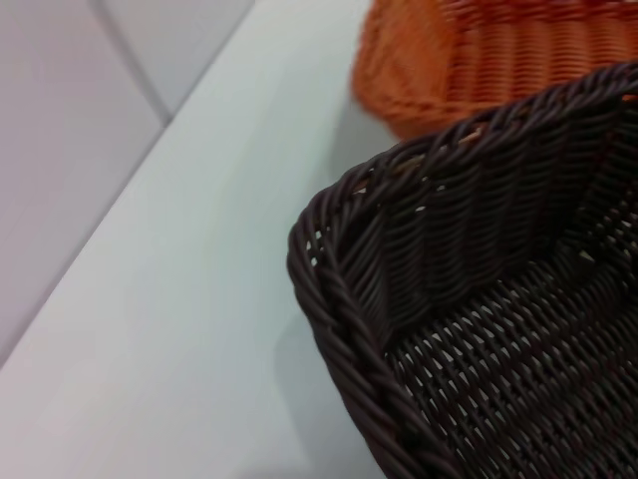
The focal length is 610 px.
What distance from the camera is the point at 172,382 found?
1.266 feet

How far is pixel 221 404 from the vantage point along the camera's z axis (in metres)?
0.370

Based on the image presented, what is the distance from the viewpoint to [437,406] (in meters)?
0.330

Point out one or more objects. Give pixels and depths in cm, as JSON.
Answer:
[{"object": "orange basket", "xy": [478, 59], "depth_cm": 50.8}, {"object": "tabletop", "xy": [199, 299], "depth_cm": 41.8}]

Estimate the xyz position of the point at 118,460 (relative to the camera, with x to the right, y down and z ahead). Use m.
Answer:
(-0.117, 0.131, 0.368)

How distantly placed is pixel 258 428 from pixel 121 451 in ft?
0.288

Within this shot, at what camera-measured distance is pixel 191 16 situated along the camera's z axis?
1.774ft

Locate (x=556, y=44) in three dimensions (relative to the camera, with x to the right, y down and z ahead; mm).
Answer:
(197, -159, 494)

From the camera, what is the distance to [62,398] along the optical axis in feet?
1.306

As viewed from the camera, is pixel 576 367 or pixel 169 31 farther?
pixel 169 31

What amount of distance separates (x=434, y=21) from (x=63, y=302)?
36.8cm

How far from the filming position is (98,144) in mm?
470

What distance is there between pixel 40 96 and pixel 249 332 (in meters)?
0.213

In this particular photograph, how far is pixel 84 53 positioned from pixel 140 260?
154 millimetres

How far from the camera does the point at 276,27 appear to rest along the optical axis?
583mm

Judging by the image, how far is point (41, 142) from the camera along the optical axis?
1.387ft

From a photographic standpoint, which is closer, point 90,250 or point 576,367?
point 576,367
